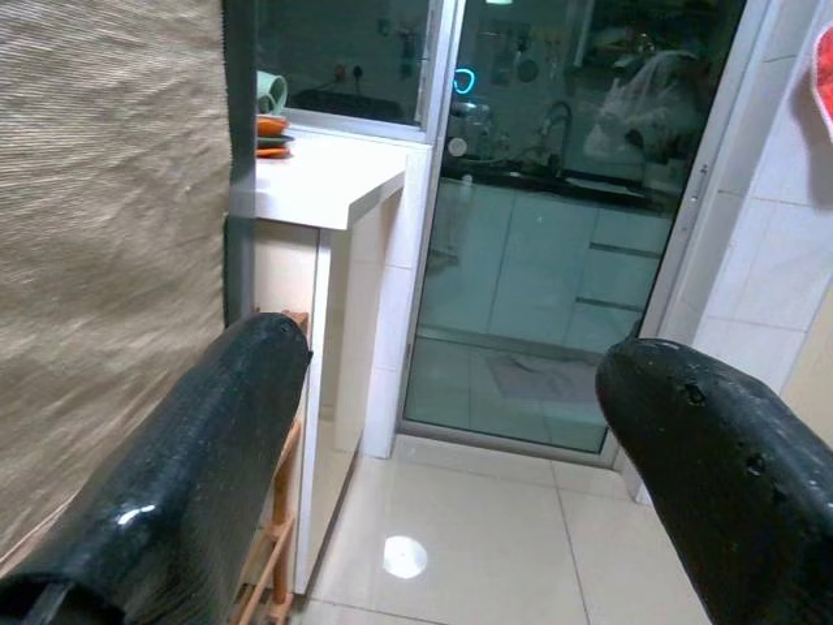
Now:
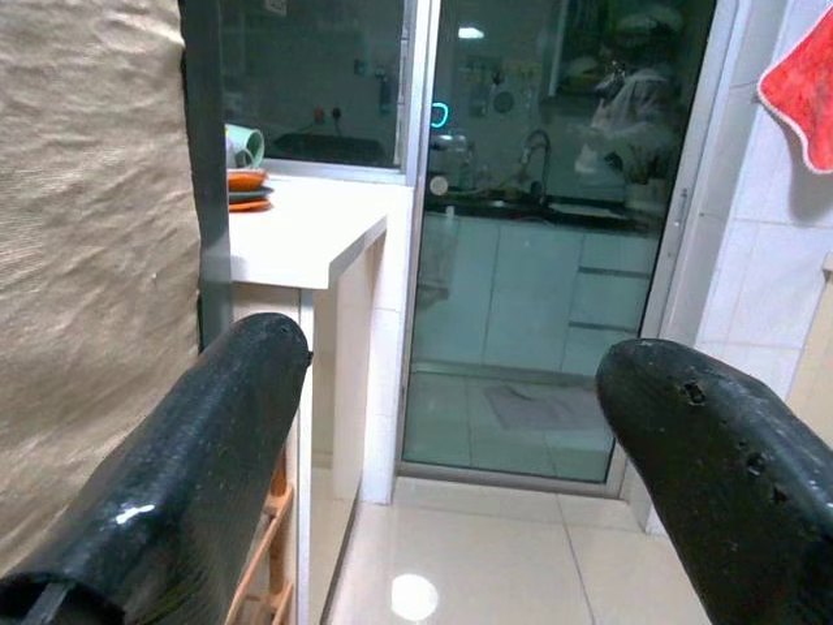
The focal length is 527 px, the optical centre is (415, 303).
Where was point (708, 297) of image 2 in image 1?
[717, 275]
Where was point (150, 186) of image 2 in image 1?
[188, 99]
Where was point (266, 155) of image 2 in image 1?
[287, 104]
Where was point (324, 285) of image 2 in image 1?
[343, 226]
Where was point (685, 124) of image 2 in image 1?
[710, 102]
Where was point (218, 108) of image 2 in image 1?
[253, 36]
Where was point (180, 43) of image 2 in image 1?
out of view
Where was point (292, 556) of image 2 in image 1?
[294, 493]
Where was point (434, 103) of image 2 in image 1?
[459, 66]
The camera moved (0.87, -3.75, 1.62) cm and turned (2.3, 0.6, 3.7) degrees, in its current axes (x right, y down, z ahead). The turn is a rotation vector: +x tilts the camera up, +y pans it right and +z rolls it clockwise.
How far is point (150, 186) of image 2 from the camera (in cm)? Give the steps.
In image 1: (188, 99)
Lens distortion: small
With the camera's turn undone = (188, 99) rotated by (-2.3, -0.6, -3.7) degrees = (173, 137)
Shift in y = 137 - 186 = -49 px
Pixels from centre = 137 - 303 = -166 px
Depth = (focal length · move down - pixels from centre · move ahead) / shift = (527 · (-3.75) - (-166) · 1.62) / (-49) = (-1976.25 - (-268.92)) / (-49) = -1707.33 / (-49) = 34.8 cm
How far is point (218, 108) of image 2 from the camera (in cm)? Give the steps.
In image 1: (253, 36)
Lens distortion: small
With the camera's turn undone = (253, 36) rotated by (-2.3, -0.6, -3.7) degrees = (234, 72)
Shift in y = 72 - 108 = -36 px
Pixels from centre = 72 - 303 = -231 px
Depth = (focal length · move down - pixels from centre · move ahead) / shift = (527 · (-3.75) - (-231) · 1.62) / (-36) = (-1976.25 - (-374.22)) / (-36) = -1602.03 / (-36) = 44.5 cm
